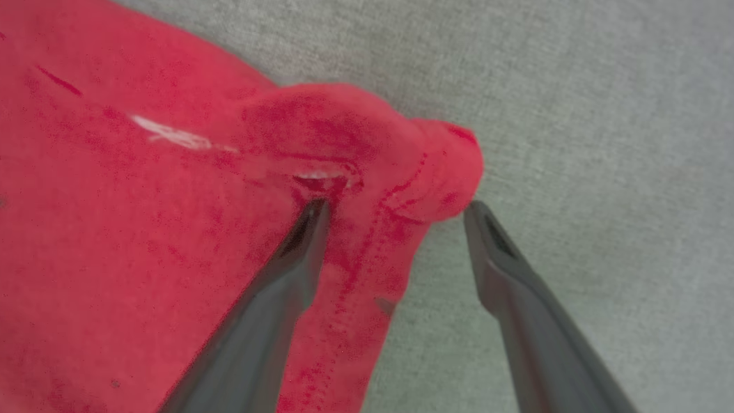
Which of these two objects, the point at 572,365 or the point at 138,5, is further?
the point at 138,5

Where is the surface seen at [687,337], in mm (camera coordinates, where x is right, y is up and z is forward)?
(149, -61, 147)

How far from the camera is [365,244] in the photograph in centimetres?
10.7

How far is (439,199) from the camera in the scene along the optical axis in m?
0.095

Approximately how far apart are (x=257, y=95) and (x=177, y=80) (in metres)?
0.021

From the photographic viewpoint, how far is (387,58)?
0.102 meters

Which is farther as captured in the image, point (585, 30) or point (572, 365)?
point (585, 30)

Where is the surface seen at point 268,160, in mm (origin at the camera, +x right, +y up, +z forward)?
(-28, 13, 98)

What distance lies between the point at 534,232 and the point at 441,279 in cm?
3.8

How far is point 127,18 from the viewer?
8.8cm

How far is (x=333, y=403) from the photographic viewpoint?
121mm

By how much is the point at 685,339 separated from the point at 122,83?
0.238 m

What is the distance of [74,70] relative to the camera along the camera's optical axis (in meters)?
0.088

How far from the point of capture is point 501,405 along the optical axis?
13.8cm

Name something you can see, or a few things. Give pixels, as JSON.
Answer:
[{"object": "red hem", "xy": [391, 145]}]

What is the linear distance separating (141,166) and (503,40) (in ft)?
0.379

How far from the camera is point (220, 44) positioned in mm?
95

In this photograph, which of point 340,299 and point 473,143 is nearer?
point 473,143
